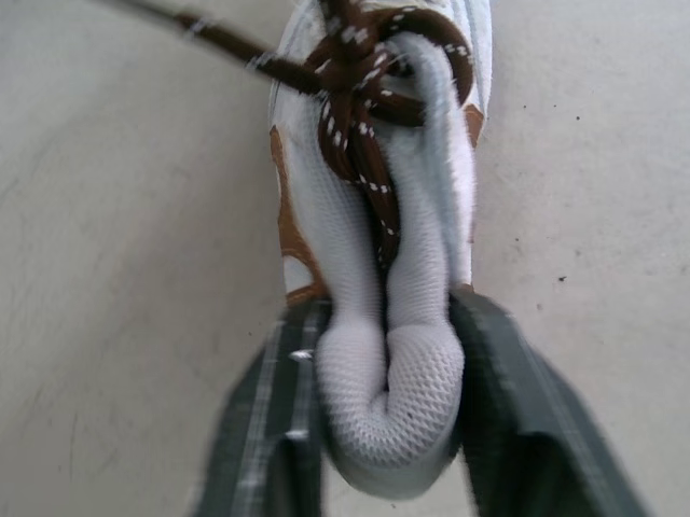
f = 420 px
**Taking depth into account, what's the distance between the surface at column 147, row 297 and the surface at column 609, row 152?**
The direct distance between the surface at column 147, row 297 and the surface at column 609, row 152 works out to 17.3 centimeters.

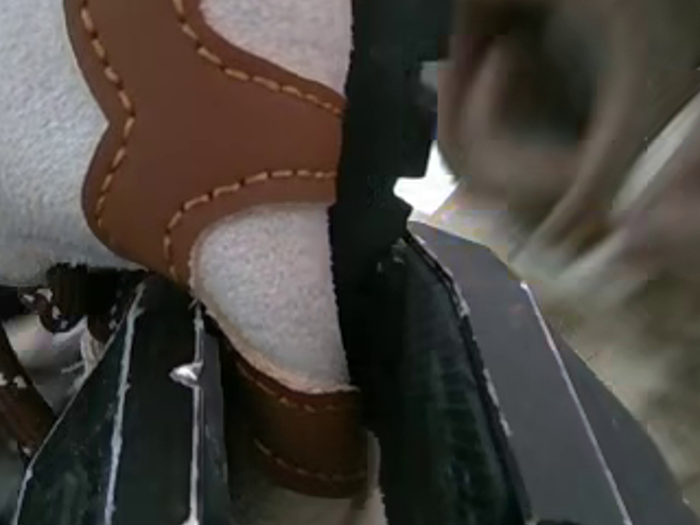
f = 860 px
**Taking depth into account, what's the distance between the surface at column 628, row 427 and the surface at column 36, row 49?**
The direct distance between the surface at column 628, row 427 and the surface at column 36, row 49 works out to 5.9 centimeters.

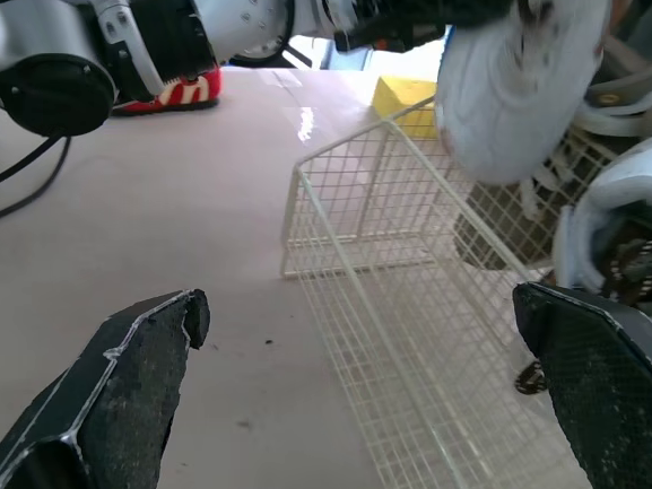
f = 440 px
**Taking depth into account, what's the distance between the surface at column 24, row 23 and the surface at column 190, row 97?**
The direct distance between the surface at column 24, row 23 and the surface at column 190, row 97 works out to 33.5 centimeters.

